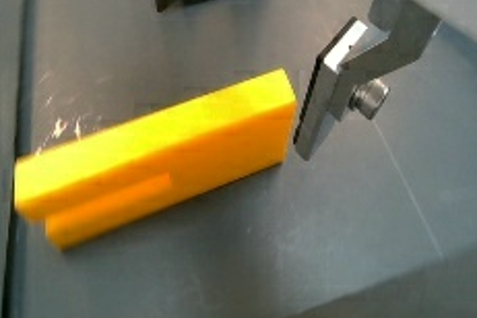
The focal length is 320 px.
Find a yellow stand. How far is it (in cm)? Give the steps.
Location: (85, 188)
Edges: (19, 211), (293, 117)
Size in pixels = √((293 - 19)² + (211 - 117)²) = 290 px
True size ≈ 14.9 cm
Depth = focal length · true size / size in pixels = 320 · 14.9 / 290 = 16.4 cm
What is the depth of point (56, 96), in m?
0.252
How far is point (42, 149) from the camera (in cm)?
23.1
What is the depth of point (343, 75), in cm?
10.2
